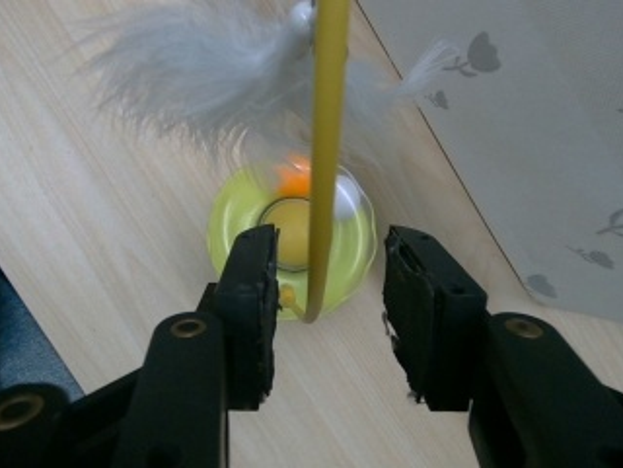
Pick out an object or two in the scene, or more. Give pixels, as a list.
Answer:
- yellow stalk [326, 147]
- white feather tuft [215, 75]
- orange ball [294, 180]

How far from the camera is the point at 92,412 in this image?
6.2cm

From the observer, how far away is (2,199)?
0.239 m

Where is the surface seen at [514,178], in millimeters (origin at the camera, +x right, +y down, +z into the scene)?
(107, -29, 227)

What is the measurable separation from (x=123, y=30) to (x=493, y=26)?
20.7cm

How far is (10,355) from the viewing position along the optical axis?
0.912ft

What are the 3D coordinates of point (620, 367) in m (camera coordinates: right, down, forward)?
(0.210, 0.091, 0.294)

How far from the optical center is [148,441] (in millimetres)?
49

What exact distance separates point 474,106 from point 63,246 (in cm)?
24.4

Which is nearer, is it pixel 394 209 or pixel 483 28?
pixel 483 28

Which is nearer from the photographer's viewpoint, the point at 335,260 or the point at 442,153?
the point at 335,260

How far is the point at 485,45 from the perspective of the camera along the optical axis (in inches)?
7.64

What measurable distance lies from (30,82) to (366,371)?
270 millimetres

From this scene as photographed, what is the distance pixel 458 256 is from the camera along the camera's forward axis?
28.0 centimetres

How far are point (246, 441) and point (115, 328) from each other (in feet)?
0.343

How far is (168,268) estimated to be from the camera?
25.2 cm

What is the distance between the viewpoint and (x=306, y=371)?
263 mm

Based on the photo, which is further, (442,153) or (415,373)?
(442,153)
